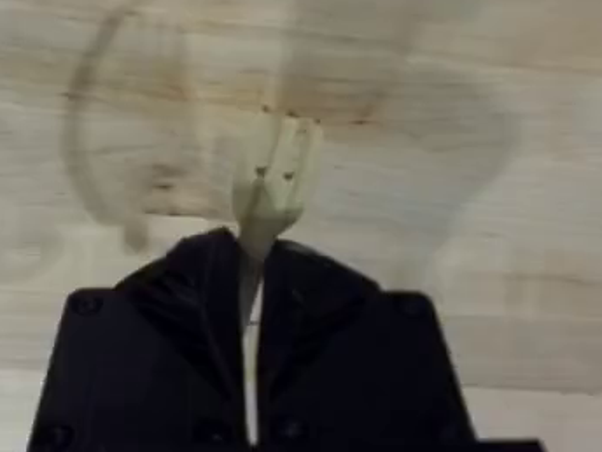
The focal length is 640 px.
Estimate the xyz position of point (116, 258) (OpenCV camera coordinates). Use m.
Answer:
(-0.097, 0.017, 0.328)

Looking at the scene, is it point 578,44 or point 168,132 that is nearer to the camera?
point 168,132

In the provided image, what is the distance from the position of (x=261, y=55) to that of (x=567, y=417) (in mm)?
289

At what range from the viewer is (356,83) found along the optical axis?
12.84 inches

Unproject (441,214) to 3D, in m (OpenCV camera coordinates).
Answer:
(0.076, -0.006, 0.357)

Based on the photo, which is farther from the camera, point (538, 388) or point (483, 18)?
point (538, 388)

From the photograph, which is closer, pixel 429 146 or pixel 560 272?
pixel 429 146

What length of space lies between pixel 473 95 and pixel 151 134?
0.167 m

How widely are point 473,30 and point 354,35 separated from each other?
0.061m

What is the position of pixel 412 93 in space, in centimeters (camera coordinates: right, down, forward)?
(5.6, -6.8, 33.3)

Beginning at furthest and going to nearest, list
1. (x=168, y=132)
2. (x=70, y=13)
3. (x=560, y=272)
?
(x=560, y=272) > (x=168, y=132) > (x=70, y=13)

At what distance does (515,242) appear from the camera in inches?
14.57

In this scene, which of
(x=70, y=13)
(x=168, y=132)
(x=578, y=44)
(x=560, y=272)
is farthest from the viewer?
(x=560, y=272)

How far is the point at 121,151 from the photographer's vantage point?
31.3cm

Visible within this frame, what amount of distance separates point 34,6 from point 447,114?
0.211 meters

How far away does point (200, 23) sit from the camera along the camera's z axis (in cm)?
30.3

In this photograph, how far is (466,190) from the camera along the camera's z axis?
35.5cm

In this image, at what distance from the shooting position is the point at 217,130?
319mm

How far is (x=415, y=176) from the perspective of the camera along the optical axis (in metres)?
0.347

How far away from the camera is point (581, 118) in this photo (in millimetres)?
355

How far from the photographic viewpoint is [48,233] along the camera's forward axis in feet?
1.043

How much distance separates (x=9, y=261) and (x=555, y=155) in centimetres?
29.5

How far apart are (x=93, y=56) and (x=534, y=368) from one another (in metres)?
0.306
